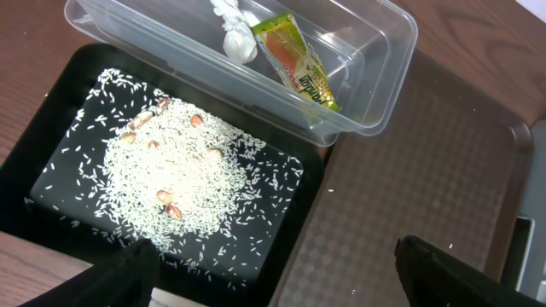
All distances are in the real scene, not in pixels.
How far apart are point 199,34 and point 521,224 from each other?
0.506 meters

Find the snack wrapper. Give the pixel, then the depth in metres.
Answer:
[299, 63], 0.327 metres

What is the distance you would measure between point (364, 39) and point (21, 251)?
0.417 metres

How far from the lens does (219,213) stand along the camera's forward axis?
1.010 ft

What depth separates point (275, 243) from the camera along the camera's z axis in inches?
12.57

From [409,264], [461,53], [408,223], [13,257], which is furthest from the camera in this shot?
[461,53]

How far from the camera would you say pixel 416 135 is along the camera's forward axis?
0.383 metres

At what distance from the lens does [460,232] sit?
38.7 centimetres

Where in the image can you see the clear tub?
(375, 78)

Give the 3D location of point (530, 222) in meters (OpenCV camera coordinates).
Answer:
(0.356, 0.095, 0.384)

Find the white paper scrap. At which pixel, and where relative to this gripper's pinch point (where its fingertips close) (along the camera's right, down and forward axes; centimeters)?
(235, 35), offset (-4.3, -16.2, 20.2)

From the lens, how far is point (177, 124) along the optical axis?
0.303m

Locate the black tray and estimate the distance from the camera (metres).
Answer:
[51,162], 0.271 metres

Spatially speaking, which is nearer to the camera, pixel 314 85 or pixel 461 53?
pixel 314 85

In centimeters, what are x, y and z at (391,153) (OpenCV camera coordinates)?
(15.5, 0.0, 37.0)

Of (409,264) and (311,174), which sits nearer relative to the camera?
(409,264)

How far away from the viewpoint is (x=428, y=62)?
0.394 m

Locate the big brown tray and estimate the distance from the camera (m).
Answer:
(409,171), 0.375 m

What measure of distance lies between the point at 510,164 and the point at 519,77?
14.5 centimetres

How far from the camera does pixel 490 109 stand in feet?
1.362

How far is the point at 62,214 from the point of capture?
0.271 m

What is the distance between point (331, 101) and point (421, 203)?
192 millimetres
